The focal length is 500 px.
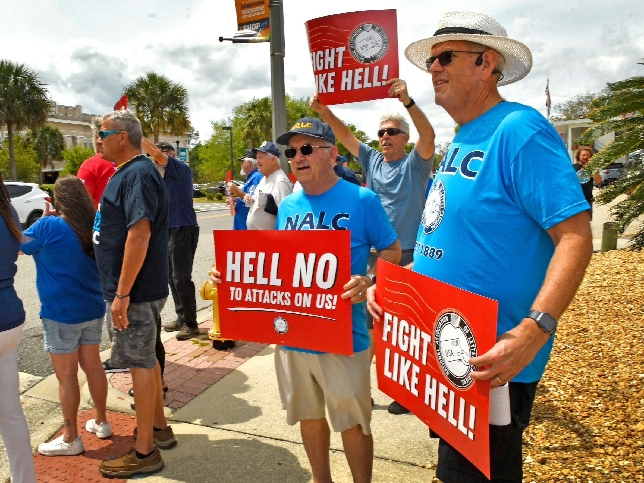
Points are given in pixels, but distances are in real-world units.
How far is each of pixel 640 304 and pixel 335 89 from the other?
13.0ft

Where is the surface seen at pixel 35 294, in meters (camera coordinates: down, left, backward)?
(0.85, 4.57, -7.92)

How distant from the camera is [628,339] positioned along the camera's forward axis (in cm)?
421

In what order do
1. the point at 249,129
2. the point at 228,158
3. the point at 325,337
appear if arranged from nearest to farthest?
the point at 325,337 < the point at 249,129 < the point at 228,158

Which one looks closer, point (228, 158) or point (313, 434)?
point (313, 434)

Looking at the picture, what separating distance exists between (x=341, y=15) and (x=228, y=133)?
6206 cm

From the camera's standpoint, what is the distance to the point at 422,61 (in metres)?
2.33

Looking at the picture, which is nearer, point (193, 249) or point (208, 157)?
point (193, 249)

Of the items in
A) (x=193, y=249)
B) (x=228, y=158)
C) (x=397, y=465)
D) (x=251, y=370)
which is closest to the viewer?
(x=397, y=465)

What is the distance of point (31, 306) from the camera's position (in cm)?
714

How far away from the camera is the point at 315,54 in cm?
367

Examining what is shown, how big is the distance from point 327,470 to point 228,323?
96cm

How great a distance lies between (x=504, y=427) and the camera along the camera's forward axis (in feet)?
5.51

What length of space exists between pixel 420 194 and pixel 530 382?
2.29 metres

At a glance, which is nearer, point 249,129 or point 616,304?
point 616,304

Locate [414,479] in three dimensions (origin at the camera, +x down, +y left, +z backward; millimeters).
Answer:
(1377, -535, -2858)

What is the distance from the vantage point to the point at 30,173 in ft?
175

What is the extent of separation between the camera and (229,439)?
3414 millimetres

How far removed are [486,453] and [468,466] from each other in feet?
0.68

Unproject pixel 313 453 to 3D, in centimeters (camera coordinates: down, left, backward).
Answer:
(114, 4, -266)

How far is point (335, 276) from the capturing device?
2.38 metres

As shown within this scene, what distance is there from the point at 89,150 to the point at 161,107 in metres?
35.7

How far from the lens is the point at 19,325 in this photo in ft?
8.73
